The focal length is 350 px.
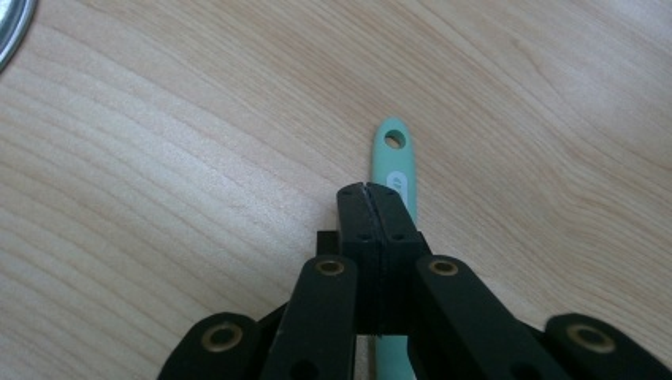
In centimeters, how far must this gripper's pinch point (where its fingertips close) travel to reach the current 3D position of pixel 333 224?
1.1

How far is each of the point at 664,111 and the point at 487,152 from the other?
0.09 m

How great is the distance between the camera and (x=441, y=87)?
135 mm

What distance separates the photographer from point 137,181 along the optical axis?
0.354 ft

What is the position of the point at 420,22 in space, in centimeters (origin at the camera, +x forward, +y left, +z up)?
(14.2, -3.5, 6.9)

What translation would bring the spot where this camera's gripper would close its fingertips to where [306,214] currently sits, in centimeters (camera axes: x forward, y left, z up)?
(0.2, 1.8, -0.2)

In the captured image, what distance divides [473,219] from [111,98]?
130mm

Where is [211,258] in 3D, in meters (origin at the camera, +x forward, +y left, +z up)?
(0.106, 0.038, -0.021)

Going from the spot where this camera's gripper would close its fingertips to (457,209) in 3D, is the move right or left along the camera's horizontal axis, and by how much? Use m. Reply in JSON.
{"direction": "right", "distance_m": 0.035}

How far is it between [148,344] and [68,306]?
0.03 meters

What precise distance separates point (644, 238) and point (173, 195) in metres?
0.17

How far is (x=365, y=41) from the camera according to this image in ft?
0.44

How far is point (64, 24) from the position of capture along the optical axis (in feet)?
0.38

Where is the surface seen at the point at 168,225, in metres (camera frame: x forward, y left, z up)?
(0.106, 0.051, -0.011)

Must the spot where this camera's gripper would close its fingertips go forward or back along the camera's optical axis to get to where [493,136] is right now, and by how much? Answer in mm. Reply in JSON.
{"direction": "forward", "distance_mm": 21}

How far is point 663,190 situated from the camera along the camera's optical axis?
13.9 centimetres

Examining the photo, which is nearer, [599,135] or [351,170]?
[351,170]

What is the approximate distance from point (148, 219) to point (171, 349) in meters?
0.04

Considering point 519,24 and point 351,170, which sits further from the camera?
point 519,24

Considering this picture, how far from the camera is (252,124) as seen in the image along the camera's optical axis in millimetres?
119

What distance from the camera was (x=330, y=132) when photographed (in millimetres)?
123

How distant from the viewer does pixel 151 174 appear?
0.11 meters

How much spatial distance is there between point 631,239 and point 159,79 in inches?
7.22

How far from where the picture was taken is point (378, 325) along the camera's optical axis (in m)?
0.08
